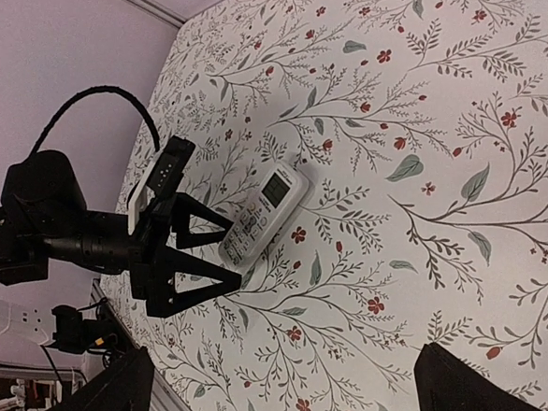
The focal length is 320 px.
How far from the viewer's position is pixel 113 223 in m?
0.280

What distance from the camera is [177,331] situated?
0.422 meters

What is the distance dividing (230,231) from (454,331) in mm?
253

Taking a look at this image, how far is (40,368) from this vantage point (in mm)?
626

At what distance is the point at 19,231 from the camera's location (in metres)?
0.229

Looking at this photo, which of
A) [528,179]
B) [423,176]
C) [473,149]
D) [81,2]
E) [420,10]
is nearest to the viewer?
[528,179]

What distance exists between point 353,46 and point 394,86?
3.17 inches

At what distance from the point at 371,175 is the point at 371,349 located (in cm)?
14.8

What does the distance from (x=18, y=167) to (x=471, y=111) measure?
382mm

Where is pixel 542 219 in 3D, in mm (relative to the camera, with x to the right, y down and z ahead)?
(183, 10, 164)

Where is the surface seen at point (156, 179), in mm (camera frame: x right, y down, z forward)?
(-101, -22, 261)

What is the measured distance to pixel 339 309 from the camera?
0.261 metres

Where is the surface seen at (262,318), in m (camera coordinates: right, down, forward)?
(-0.012, 0.117, 0.319)

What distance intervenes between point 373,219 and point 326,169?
0.073m

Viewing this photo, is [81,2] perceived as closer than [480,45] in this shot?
No

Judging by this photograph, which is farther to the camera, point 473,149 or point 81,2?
point 81,2

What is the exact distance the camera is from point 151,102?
703 mm

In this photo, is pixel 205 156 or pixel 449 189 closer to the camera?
pixel 449 189

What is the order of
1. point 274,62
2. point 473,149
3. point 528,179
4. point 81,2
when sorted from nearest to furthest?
1. point 528,179
2. point 473,149
3. point 274,62
4. point 81,2

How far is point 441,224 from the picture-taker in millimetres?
217

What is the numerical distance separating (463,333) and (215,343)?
0.279 metres

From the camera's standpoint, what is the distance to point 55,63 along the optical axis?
0.580 metres

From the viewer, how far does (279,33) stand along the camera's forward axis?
1.361 feet
